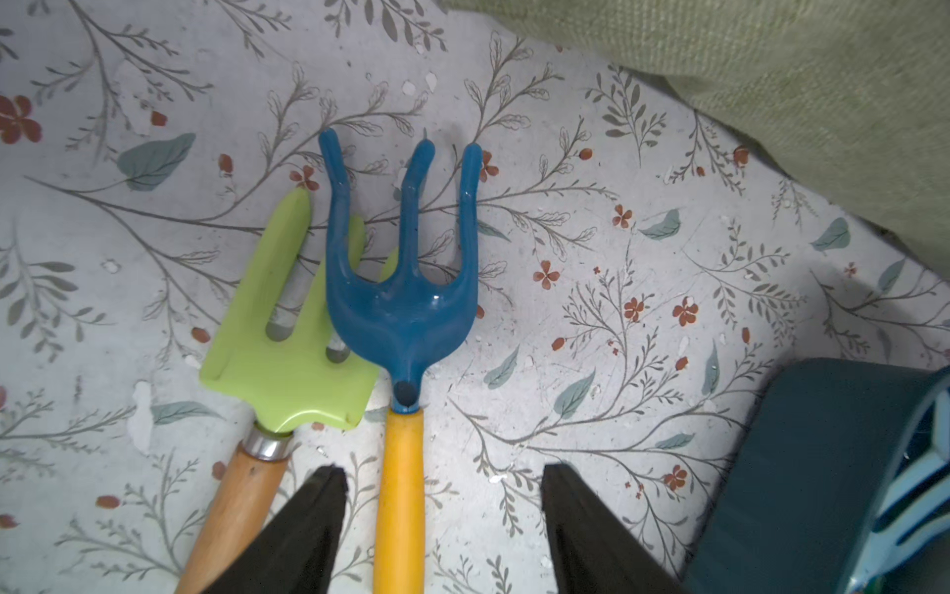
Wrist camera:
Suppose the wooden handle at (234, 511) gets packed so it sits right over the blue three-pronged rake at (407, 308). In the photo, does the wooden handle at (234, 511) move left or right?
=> right
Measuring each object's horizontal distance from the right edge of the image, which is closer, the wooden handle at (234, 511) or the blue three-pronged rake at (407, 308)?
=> the blue three-pronged rake
